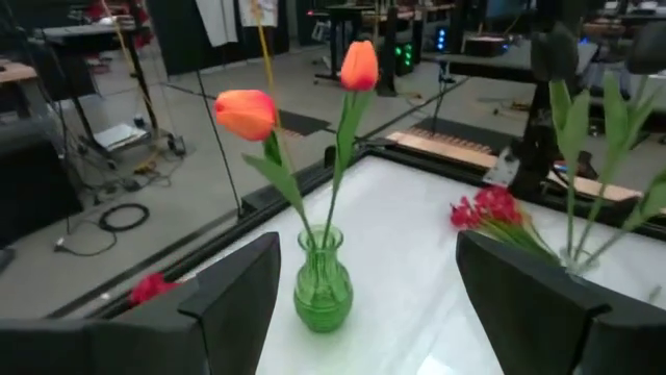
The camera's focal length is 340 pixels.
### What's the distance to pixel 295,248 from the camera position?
Roughly 0.562 m from the viewpoint.

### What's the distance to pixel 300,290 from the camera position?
Roughly 0.391 m from the viewpoint.

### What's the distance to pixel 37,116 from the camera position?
Roughly 2.176 m from the viewpoint.

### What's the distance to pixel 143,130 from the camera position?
Roughly 2.896 m from the viewpoint.

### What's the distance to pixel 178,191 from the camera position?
Roughly 2.404 m from the viewpoint.

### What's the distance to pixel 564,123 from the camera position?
Roughly 0.302 m from the viewpoint.

